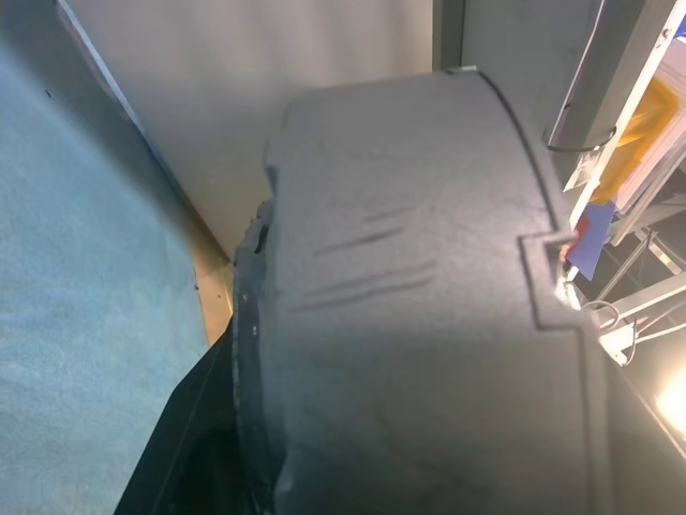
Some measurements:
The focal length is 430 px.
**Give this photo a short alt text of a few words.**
Scuffed grey part close up, beside a light blue surface

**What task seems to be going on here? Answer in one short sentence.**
The task isn't clear from this photo, since no object is plainly being handled.

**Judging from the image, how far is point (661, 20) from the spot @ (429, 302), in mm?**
391

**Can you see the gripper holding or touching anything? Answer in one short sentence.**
No held object can be made out, as a large grey part blocks much of the view.

